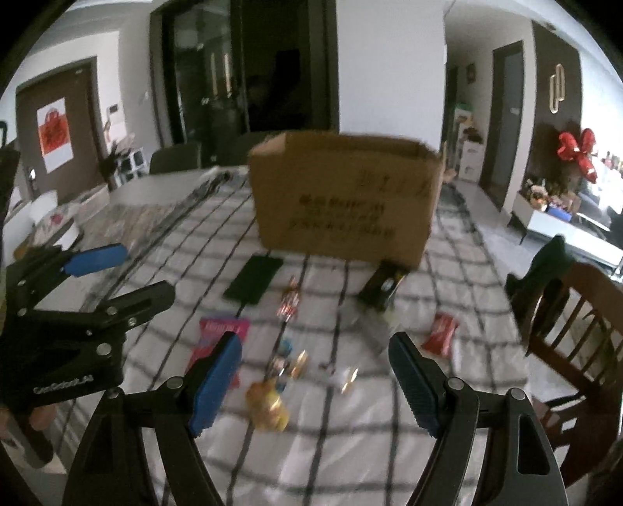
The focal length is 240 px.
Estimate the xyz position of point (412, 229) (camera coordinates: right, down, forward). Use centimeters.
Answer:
(11.6, -4.7, 27.0)

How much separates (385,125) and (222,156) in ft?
4.151

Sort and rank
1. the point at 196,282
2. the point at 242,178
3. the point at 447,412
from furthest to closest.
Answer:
the point at 242,178, the point at 196,282, the point at 447,412

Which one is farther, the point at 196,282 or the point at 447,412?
the point at 196,282

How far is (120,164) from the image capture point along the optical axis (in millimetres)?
1541

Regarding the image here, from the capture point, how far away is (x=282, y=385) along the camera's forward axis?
19.6 centimetres

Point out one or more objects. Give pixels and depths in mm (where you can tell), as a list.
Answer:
- yellow candy (269, 405): 166 mm
- red packet (440, 335): 209 mm
- dark bar (384, 288): 269 mm
- wooden chair (562, 368)

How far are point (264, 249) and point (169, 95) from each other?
207.5 cm

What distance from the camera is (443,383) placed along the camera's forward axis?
72 millimetres

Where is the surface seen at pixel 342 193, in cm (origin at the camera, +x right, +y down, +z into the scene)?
(3.1, -8.5, 26.4)

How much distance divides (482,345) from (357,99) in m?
1.359

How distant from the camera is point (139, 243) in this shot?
402mm

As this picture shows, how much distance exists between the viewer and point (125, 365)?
7.81 inches

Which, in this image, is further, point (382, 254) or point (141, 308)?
point (382, 254)

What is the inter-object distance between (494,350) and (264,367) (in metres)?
0.246

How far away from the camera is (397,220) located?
268 millimetres

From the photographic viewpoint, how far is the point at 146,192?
0.688 metres

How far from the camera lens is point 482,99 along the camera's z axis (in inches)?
85.42
